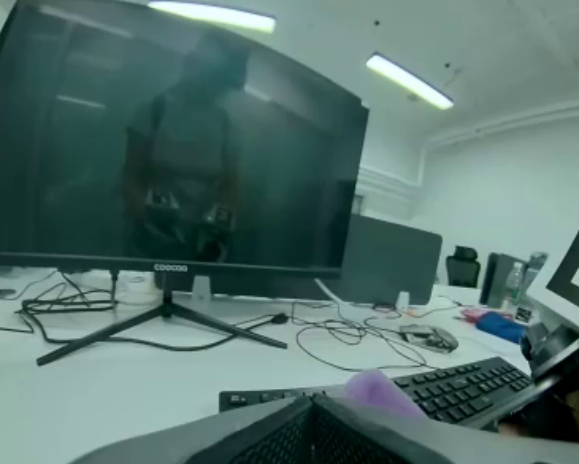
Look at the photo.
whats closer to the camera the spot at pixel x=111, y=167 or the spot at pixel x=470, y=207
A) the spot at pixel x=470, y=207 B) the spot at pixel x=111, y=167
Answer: B
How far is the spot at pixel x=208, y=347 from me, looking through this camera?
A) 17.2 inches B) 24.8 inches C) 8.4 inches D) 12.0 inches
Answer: D
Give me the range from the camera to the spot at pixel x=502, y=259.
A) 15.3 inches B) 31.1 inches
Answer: B
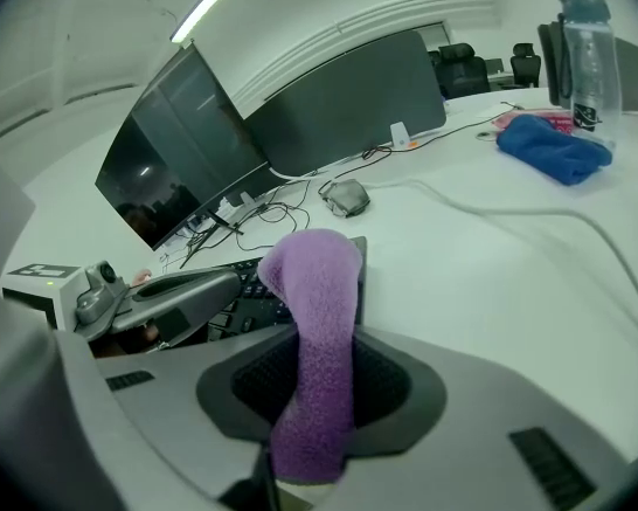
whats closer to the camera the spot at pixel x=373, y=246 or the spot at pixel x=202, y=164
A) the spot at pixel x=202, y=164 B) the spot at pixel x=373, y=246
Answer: B
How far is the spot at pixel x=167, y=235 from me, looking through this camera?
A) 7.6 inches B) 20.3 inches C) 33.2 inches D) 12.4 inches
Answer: B
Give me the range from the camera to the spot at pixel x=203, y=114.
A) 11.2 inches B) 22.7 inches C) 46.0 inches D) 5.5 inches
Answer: A
